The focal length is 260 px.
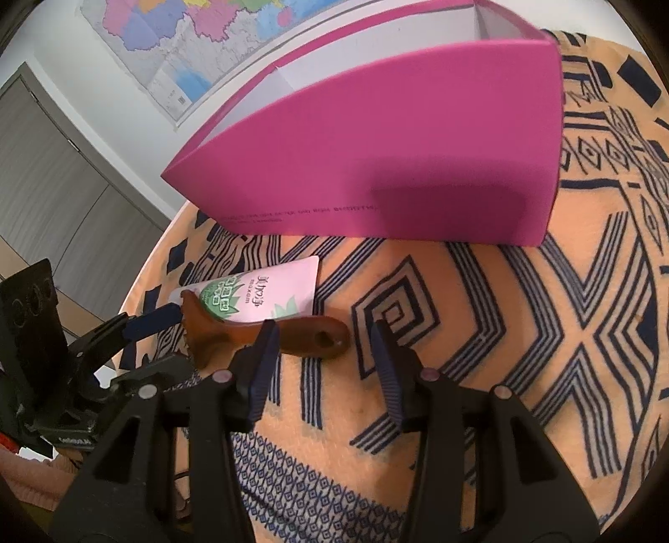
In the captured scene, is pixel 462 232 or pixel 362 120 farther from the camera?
pixel 462 232

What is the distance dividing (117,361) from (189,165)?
0.325 metres

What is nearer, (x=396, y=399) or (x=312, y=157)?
(x=396, y=399)

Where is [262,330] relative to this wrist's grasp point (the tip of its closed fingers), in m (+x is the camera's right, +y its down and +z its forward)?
(-0.028, -0.008, -0.024)

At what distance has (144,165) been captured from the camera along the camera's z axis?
0.906 m

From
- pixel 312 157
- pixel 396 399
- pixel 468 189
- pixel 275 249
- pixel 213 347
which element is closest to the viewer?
pixel 396 399

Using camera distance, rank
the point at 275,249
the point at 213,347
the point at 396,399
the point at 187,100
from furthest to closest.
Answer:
the point at 187,100, the point at 275,249, the point at 213,347, the point at 396,399

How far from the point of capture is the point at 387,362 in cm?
8.7

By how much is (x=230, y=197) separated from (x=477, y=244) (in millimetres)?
178

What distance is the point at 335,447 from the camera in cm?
10.3

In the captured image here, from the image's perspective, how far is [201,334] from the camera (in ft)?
0.536

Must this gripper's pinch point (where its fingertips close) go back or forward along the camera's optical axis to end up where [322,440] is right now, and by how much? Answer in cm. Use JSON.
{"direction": "back", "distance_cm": 2.1}

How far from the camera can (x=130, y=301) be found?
354mm

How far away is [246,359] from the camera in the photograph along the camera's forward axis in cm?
8.5

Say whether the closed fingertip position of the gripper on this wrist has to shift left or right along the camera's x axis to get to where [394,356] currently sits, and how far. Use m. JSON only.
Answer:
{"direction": "right", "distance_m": 0.024}

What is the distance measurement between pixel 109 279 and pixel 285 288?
4.561ft

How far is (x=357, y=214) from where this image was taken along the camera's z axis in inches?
5.91

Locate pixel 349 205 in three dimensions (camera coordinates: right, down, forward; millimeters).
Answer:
(14, -33, 144)

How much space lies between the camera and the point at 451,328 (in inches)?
4.30

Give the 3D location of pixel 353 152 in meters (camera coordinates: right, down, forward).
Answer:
(0.013, -0.049, 0.106)

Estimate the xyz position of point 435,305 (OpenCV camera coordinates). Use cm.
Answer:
(5.6, 2.2, 12.1)

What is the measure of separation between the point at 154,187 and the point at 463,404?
145.1cm

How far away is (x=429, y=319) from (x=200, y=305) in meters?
0.160

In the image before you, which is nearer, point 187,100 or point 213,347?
point 213,347

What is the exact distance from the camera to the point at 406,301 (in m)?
0.130

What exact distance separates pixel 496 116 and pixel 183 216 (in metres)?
0.485

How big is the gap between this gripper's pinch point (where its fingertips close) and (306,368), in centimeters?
2.8
